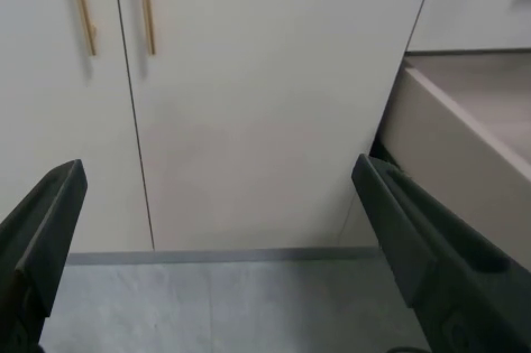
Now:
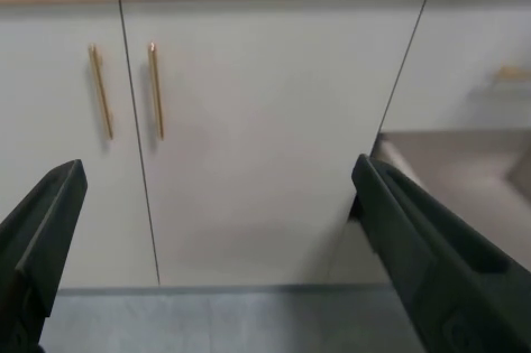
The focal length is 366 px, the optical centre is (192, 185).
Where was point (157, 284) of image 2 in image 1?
[152, 249]
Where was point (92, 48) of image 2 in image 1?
out of view
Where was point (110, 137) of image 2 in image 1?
[93, 55]
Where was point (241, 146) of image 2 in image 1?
[246, 71]
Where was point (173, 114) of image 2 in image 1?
[166, 29]
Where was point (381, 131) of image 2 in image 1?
[407, 53]
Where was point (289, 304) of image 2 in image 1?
[296, 272]
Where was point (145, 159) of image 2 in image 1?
[135, 89]
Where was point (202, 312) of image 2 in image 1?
[202, 282]
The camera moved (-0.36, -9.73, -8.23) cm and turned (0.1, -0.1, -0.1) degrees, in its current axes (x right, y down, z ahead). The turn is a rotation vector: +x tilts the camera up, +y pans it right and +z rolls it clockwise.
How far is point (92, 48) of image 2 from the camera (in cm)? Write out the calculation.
In image 1: out of view, so can't triangulate
Depth by eye ~ 47.2 cm
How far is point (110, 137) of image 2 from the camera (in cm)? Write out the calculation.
In image 1: (93, 55)
Lens distortion: small
Corrected for the turn = (93, 55) rotated by (-0.1, 0.1, 0.1) degrees = (94, 56)
Shift in y = 56 - 137 = -81 px
Pixels from centre = 56 - 185 = -129 px
Depth = (focal length * move down - pixels from centre * move ahead) / shift = (366 * (-9.73) - (-129) * (-8.23)) / (-81) = (-3561.18 - 1061.67) / (-81) = -4622.85 / (-81) = 57.1 cm
